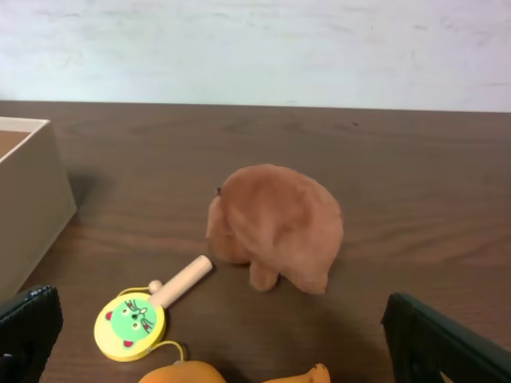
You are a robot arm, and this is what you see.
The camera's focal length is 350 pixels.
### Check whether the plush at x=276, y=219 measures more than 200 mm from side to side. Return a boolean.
False

